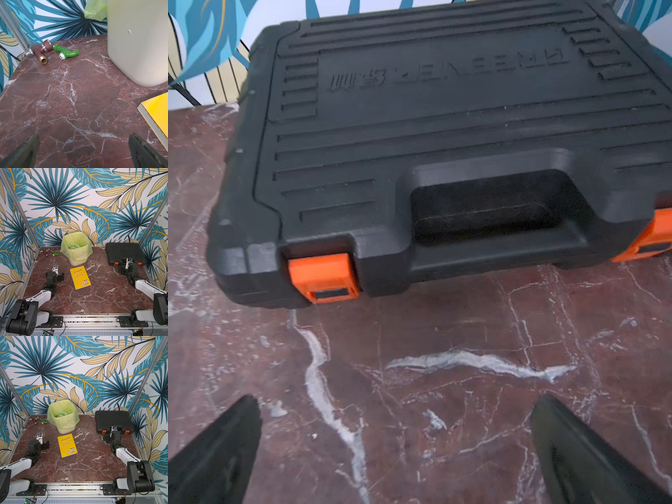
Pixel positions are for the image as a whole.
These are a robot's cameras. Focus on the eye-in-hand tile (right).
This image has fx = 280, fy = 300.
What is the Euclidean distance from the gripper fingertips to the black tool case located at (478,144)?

0.164 m

